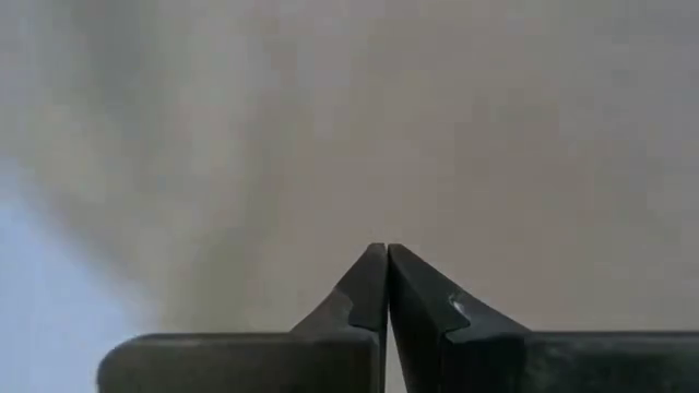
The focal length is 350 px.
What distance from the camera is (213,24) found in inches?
7.85

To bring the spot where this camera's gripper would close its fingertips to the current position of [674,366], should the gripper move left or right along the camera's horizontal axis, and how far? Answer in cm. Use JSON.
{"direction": "right", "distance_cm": 2.2}

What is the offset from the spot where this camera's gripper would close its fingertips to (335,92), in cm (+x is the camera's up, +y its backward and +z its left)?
(7.7, -8.1, 1.9)

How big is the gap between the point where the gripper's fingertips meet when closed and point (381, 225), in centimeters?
8.9

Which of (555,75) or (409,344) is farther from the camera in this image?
(555,75)

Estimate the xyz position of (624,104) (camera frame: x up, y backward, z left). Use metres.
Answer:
(0.047, -0.171, -0.133)

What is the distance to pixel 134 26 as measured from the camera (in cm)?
20.8

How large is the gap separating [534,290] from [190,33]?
0.794 ft

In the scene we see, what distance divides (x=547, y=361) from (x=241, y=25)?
0.214 meters

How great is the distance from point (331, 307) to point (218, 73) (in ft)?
0.591

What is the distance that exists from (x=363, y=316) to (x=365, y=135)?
142mm

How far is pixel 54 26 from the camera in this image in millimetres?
215

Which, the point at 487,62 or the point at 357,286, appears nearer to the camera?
the point at 357,286

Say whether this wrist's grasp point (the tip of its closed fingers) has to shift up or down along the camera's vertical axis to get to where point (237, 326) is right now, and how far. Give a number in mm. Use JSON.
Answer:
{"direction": "down", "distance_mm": 61}

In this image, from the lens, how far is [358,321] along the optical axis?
61mm

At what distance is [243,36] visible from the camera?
0.648 ft

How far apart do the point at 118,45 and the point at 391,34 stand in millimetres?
164

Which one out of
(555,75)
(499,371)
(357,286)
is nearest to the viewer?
(499,371)

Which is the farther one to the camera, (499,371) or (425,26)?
(425,26)

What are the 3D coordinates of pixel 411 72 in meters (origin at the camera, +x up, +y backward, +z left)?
(0.067, -0.185, -0.031)

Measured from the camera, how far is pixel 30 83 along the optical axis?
0.223m

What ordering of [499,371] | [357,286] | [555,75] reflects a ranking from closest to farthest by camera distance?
1. [499,371]
2. [357,286]
3. [555,75]

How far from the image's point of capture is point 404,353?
83 millimetres

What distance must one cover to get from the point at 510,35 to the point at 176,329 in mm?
261

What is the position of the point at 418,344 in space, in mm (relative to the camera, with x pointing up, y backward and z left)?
(-29, -72, -13)

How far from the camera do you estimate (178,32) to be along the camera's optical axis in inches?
8.01

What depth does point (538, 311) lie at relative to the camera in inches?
7.61
